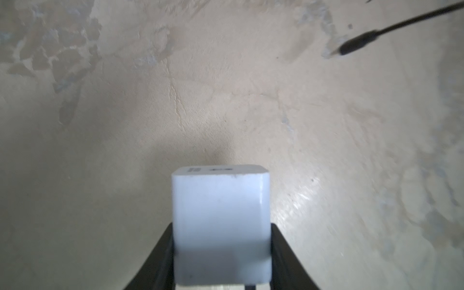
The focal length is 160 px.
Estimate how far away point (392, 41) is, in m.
0.147
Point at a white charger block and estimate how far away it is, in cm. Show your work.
Pixel: (221, 210)
Edge pixels: (172, 226), (270, 224)
Span in pixels = √((270 - 172)² + (226 - 224)²) = 98 px
True span ≈ 4.4 cm
Depth = focal length × true span / span in pixels = 160 × 4.4 / 98 = 7.2 cm
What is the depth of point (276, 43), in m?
0.144
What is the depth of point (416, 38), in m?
0.148
